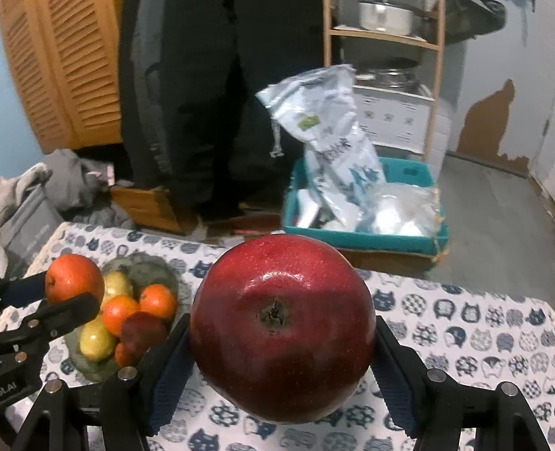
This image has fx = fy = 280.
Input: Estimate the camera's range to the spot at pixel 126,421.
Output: 5.0cm.
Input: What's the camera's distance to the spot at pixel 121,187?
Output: 97.0cm.
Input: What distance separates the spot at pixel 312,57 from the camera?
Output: 59.3cm.
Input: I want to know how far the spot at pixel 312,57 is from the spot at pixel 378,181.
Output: 34.9cm.
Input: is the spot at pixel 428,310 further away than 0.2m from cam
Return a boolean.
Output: True
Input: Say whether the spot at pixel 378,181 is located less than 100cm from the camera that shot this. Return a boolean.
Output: True
